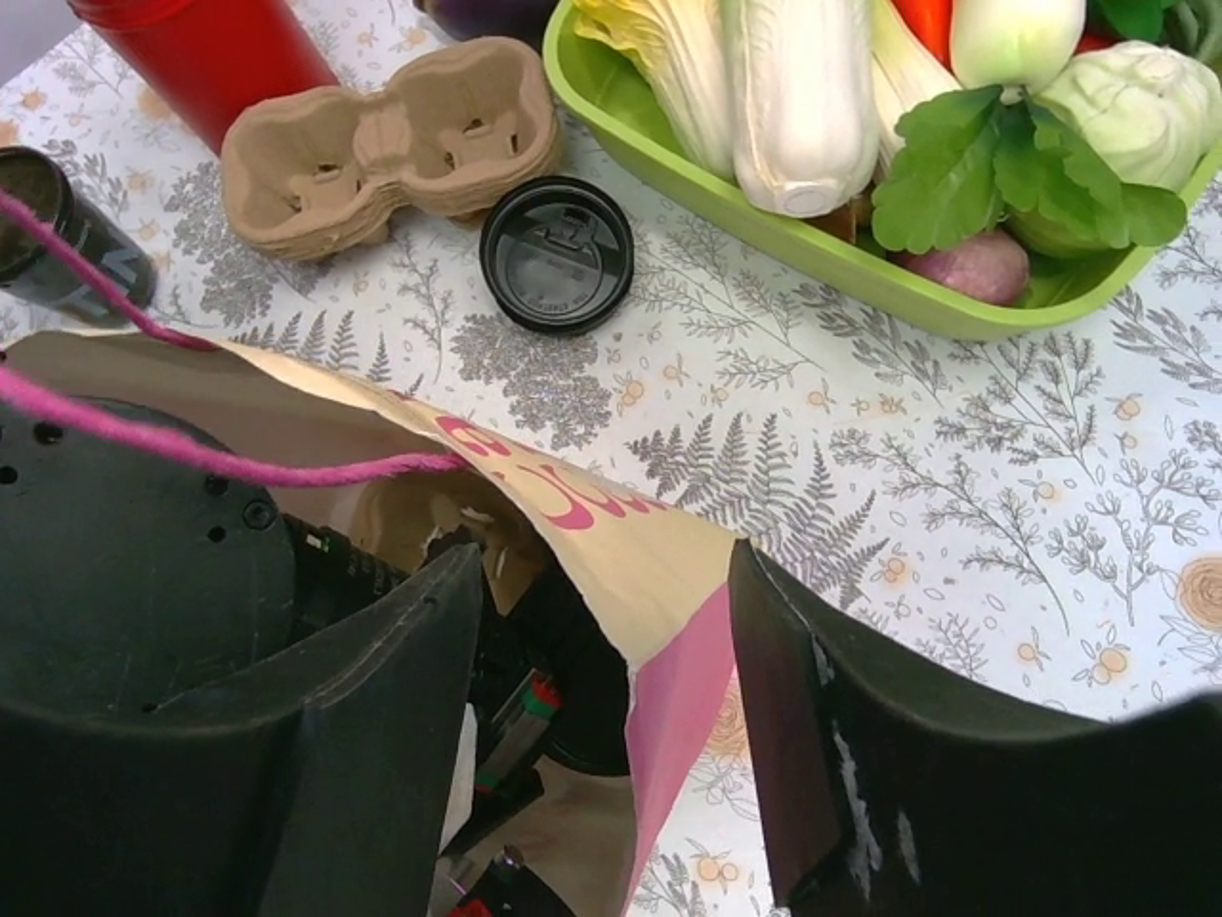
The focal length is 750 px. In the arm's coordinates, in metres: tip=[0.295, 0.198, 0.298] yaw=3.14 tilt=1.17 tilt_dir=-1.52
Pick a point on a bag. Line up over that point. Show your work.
Bag: at (676, 625)
Where the gripper would land: (621, 581)
Gap right in the image ~ 0.012 m
Gap up in the image ~ -0.009 m
Image right, in the arm's axes = (cos(yaw), sin(yaw)) = (cos(3.14), sin(3.14)) = (-1.000, 0.002)
Image up, in the arm's axes = (-sin(yaw), cos(yaw)) = (-0.002, -1.000)
Move = gap right * image right + gap up * image up = 0.012 * (-1.000, 0.002) + (-0.009) * (-0.002, -1.000) = (-0.012, 0.009) m
Goal = tip + move = (0.295, 0.198) + (-0.012, 0.009) = (0.283, 0.207) m
Length of the move = sqrt((-0.012)**2 + 0.009**2) = 0.015 m
Lined up to begin with (within 0.02 m)? 0.015 < 0.02, so yes
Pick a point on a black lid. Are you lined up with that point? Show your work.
Black lid: at (558, 237)
Where the gripper would land: (621, 581)
Gap right in the image ~ -0.066 m
Gap up in the image ~ 0.242 m
Image right, in the arm's axes = (cos(yaw), sin(yaw)) = (cos(3.14), sin(3.14)) = (-1.000, 0.002)
Image up, in the arm's axes = (-sin(yaw), cos(yaw)) = (-0.002, -1.000)
Move = gap right * image right + gap up * image up = -0.066 * (-1.000, 0.002) + 0.242 * (-0.002, -1.000) = (0.066, -0.242) m
Goal = tip + move = (0.295, 0.198) + (0.066, -0.242) = (0.361, -0.044) m
Length of the move = sqrt(0.066**2 + (-0.242)**2) = 0.251 m
Lined up (within 0.02 m)? 0.251 >= 0.02, so no
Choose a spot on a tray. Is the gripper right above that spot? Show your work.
Tray: at (604, 90)
Where the gripper would land: (621, 581)
Gap right in the image ~ -0.040 m
Gap up in the image ~ 0.362 m
Image right, in the arm's axes = (cos(yaw), sin(yaw)) = (cos(3.14), sin(3.14)) = (-1.000, 0.002)
Image up, in the arm's axes = (-sin(yaw), cos(yaw)) = (-0.002, -1.000)
Move = gap right * image right + gap up * image up = -0.040 * (-1.000, 0.002) + 0.362 * (-0.002, -1.000) = (0.039, -0.362) m
Goal = tip + move = (0.295, 0.198) + (0.039, -0.362) = (0.334, -0.164) m
Length of the move = sqrt(0.039**2 + (-0.362)**2) = 0.364 m
Lined up (within 0.02 m)? 0.364 >= 0.02, so no
